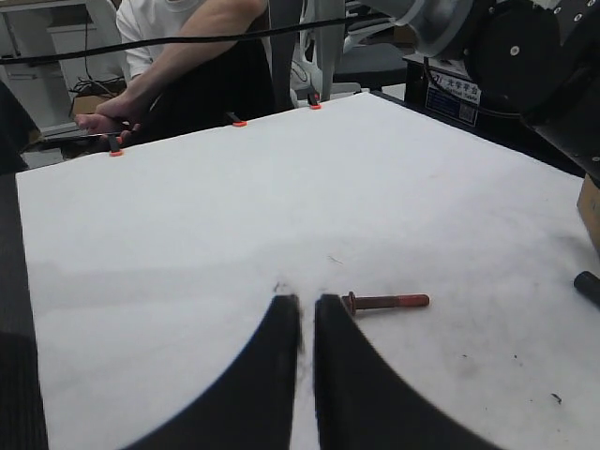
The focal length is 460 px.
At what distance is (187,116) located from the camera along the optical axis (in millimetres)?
863

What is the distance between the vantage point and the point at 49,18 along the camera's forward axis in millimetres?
2737

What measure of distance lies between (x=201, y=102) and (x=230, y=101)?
0.192 ft

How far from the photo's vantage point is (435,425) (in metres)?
0.066

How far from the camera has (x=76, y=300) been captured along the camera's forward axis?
40.8cm

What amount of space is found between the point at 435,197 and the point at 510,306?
17.9 cm

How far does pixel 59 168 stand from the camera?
63.7 centimetres

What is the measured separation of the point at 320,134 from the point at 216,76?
27.9 centimetres

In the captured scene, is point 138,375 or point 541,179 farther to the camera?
point 541,179

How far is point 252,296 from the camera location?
1.326ft

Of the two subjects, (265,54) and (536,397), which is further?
(265,54)

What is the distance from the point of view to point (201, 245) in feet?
1.546

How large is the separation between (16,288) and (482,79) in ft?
1.401

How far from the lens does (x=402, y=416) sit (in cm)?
6.7

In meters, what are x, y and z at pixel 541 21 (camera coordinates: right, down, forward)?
(0.129, -0.100, 0.251)

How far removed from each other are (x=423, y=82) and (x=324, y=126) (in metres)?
0.230

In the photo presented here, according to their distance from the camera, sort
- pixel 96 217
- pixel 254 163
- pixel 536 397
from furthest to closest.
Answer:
pixel 254 163 → pixel 96 217 → pixel 536 397

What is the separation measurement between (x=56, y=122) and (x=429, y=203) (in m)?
2.607

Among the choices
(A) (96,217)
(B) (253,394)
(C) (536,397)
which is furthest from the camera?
(A) (96,217)

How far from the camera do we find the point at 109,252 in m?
0.465

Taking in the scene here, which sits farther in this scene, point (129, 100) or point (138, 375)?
point (129, 100)

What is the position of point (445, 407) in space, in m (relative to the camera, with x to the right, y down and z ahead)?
(0.094, 0.136, 0.308)

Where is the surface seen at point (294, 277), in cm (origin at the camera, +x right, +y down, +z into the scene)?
(-0.9, 6.8, 42.4)
